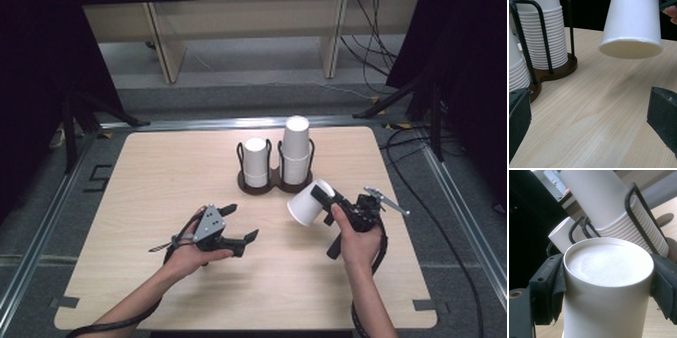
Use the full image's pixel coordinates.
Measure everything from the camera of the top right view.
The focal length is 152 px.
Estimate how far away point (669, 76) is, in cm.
25.9
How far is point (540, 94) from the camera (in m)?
0.24
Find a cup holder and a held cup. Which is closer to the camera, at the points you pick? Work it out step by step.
Cup holder: at (552, 71), depth ≈ 26.7 cm
Held cup: at (632, 28), depth ≈ 16.4 cm
Compare the depths: 16.4 < 26.7
Closer to the camera: held cup
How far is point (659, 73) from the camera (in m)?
0.27
